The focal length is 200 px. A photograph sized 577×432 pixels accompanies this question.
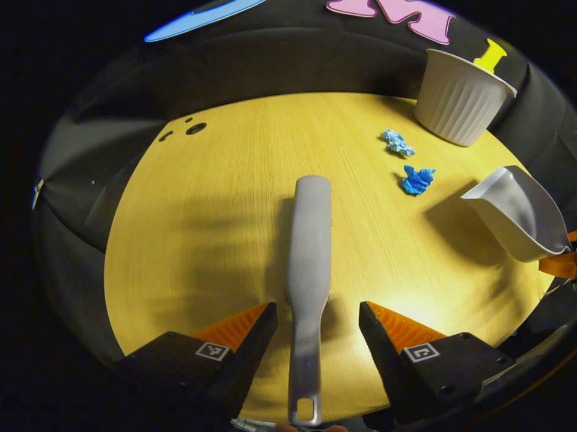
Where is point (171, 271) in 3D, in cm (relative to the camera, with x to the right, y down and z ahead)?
(-15.7, 8.0, 21.0)

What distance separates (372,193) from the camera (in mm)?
246

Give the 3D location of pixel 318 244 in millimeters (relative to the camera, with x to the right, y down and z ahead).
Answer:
(23, 26, 150)

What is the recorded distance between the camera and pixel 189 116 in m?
0.44

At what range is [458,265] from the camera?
17.4cm

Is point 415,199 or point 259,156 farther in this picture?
point 259,156

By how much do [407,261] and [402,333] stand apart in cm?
13.9

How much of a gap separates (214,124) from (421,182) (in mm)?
447

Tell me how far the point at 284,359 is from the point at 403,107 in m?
0.68

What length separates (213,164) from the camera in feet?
1.00

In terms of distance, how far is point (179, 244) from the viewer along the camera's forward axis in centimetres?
23.0

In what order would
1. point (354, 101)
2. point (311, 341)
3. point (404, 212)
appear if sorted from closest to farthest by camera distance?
point (311, 341), point (404, 212), point (354, 101)

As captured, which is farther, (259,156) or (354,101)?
(354,101)

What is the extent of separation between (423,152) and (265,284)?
37.7cm

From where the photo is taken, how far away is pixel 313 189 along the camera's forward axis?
180mm

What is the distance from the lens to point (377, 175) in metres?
0.26

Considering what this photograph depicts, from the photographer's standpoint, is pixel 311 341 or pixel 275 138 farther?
pixel 275 138

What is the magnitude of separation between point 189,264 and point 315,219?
17.2cm

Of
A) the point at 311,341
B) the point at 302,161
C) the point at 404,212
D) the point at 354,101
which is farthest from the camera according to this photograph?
the point at 354,101

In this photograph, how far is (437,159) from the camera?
276mm

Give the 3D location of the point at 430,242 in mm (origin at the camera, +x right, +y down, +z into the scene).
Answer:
(184, 40, 198)

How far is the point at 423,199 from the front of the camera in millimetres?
234

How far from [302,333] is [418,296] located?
0.15 metres
